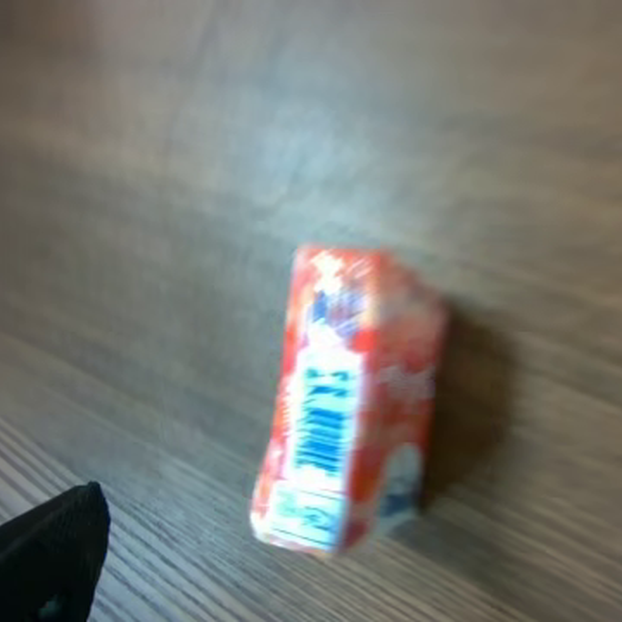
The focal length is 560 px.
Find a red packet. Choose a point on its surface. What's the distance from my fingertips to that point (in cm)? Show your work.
Where the fingertips would meet: at (373, 515), depth ≈ 9.5 cm
Red packet: at (339, 477), depth ≈ 12.9 cm
Ahead = object depth - fingertip depth = 12.9 - 9.5 = 3.4 cm
Right of the fingertips ≈ -0.8 cm
Down from the fingertips ≈ 0.4 cm
Straight-line distance = √(ahead² + right² + down²) = √(3.4² + (-0.8)² + 0.4²) = 3.5 cm
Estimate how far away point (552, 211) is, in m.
0.171
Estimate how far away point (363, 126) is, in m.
0.201
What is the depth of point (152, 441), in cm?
21.6
